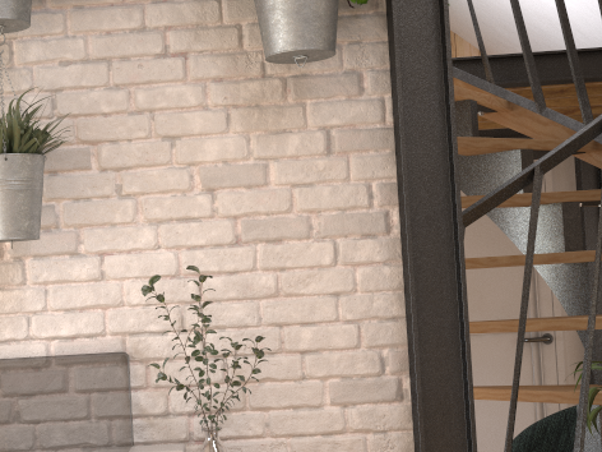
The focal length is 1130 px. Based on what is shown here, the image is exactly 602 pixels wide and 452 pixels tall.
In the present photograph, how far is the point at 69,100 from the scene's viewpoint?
9.50 feet

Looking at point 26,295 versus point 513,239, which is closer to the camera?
point 26,295

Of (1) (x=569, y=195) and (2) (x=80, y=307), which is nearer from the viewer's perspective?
(2) (x=80, y=307)

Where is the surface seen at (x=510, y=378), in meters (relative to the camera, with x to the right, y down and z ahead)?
(1.38, 1.02, 7.71)

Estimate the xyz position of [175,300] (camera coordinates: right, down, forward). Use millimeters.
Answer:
(-323, 192, 2890)

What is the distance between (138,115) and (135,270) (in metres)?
0.40

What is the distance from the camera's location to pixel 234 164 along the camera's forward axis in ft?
9.58

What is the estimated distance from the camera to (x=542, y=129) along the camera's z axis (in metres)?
5.11

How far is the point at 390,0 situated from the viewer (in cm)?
288

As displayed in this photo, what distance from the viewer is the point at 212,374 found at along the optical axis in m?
2.89

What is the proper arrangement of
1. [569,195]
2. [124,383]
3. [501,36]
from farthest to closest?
[501,36] > [569,195] > [124,383]

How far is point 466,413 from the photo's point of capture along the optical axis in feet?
9.44

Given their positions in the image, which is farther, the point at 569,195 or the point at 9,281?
the point at 569,195

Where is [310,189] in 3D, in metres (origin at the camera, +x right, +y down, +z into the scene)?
(0.02, -0.09, 2.93)

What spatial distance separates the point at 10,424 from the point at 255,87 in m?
1.07

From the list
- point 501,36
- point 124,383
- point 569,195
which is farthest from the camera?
point 501,36

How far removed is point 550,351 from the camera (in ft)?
25.3

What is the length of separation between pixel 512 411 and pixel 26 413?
1294mm

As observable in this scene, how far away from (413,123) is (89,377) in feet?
3.43

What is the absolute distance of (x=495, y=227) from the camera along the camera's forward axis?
7.75 meters

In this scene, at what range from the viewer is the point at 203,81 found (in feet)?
9.59

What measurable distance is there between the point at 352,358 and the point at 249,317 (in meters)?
0.28

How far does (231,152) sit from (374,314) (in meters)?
0.55
